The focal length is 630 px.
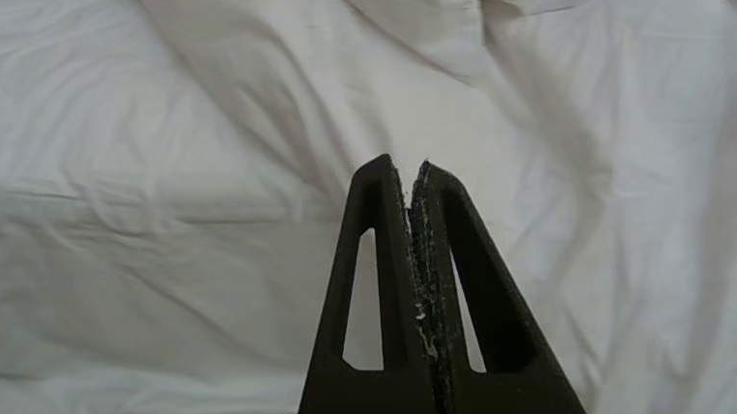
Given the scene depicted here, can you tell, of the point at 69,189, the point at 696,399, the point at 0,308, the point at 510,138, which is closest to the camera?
the point at 696,399

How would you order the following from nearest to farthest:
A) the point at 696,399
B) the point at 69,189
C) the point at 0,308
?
the point at 696,399 → the point at 69,189 → the point at 0,308

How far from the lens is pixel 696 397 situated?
0.325 metres

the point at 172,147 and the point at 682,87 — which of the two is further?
the point at 172,147

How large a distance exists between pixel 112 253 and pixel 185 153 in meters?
0.099

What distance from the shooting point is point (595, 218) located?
344mm

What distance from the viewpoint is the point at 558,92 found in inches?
14.87

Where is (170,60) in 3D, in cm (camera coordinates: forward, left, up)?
(54.0, 17.2, 12.7)

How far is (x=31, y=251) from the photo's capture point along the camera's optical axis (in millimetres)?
482

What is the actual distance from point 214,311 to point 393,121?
0.760 ft

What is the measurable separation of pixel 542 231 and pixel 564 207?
0.061 feet

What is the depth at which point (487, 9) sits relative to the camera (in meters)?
0.429

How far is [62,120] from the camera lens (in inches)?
19.02

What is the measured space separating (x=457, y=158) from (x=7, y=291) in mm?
380

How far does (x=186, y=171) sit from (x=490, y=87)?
0.225 meters

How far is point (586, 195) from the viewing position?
0.354 metres

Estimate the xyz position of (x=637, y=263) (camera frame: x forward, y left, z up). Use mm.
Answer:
(335, -144, -30)

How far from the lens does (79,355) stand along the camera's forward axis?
552 mm

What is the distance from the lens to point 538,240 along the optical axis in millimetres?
366

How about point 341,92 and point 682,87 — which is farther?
point 341,92

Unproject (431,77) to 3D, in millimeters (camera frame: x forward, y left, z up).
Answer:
(416, -41, 85)

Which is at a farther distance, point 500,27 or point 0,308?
point 0,308

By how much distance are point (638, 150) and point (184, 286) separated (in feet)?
1.137
